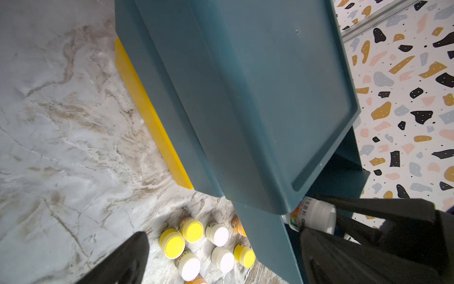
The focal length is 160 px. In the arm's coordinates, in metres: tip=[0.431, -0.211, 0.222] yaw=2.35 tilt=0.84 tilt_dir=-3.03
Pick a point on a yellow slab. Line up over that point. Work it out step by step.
Yellow slab: pixel (125, 67)
Going straight down, the gripper lands at: (153, 199)
Gap right in the picture ≈ -0.056 m
Gap up in the picture ≈ 0.162 m
Picture right, in the arm's axes = (cos(yaw), sin(yaw)) = (cos(2.35), sin(2.35)) = (-0.703, 0.711)
Picture up, in the arm's axes = (-sin(yaw), cos(yaw)) = (-0.711, -0.703)
Move = gap right × picture right + gap up × picture up = -0.056 × (-0.703, 0.711) + 0.162 × (-0.711, -0.703) = (-0.076, -0.154) m
Goal = tip + move = (0.431, -0.211) + (-0.076, -0.154) = (0.355, -0.365) m
Length of the move = √((-0.076)² + (-0.154)²) = 0.172 m
Lined up already (within 0.02 m)? 0.172 ≥ 0.02, so no
